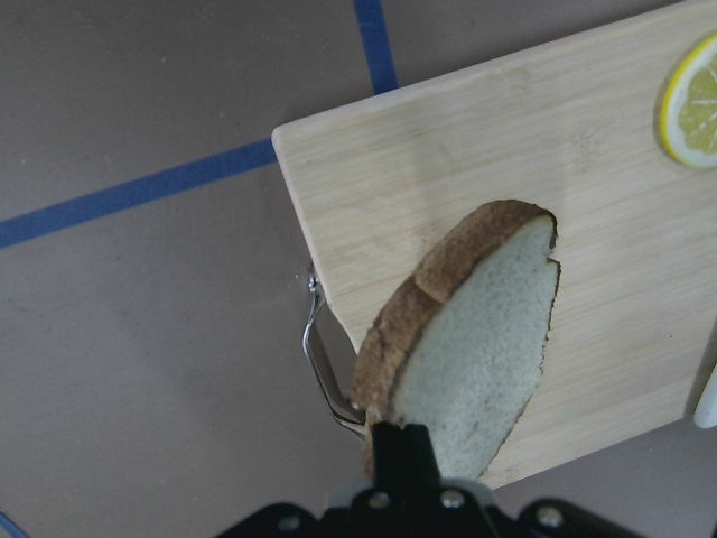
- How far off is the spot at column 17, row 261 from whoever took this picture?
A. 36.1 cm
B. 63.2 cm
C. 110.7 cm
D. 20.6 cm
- D
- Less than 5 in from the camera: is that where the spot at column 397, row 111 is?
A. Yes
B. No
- B
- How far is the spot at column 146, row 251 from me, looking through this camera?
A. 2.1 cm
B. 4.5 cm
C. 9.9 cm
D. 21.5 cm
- D
